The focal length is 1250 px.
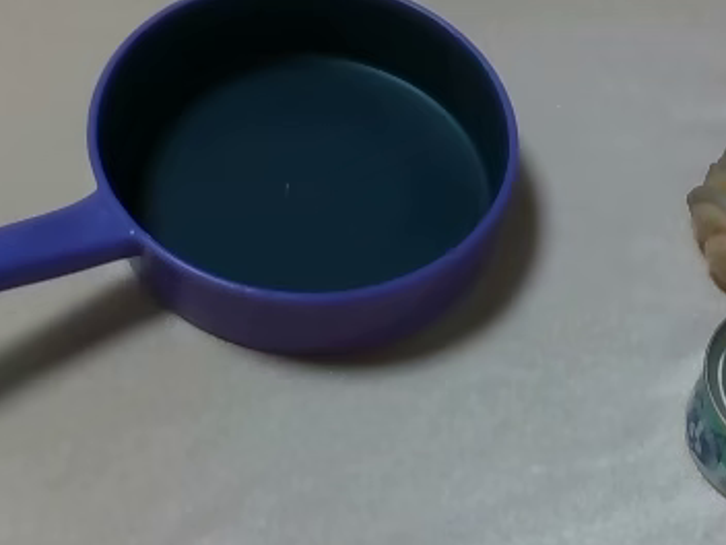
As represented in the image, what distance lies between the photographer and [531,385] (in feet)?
1.37

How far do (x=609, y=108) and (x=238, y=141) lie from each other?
147mm

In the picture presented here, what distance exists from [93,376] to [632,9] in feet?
0.90

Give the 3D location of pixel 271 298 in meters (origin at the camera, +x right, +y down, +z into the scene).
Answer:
(-0.028, 0.008, 0.386)

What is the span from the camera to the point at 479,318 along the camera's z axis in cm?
43.2

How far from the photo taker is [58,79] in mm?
481

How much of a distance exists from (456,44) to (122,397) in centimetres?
17.3

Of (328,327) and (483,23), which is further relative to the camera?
(483,23)

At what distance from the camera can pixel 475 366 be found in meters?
0.42

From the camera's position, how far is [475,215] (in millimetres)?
448

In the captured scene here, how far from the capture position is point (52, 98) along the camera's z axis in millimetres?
475

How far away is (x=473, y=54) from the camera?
45.2 centimetres

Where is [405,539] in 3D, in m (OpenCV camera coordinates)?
(0.013, 0.082, 0.382)

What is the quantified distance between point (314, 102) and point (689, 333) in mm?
164

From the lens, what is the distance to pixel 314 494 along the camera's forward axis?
0.39 m

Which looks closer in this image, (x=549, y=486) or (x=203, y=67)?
(x=549, y=486)

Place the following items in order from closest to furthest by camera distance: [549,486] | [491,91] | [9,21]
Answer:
[549,486] → [491,91] → [9,21]

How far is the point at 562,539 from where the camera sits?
1.265 ft

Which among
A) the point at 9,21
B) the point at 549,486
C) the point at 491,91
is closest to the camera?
the point at 549,486

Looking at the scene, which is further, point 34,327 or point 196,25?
point 196,25

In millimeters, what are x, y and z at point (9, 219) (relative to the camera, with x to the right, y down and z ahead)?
(-120, -17, 442)

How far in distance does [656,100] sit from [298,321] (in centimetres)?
19.3

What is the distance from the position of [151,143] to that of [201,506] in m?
0.14
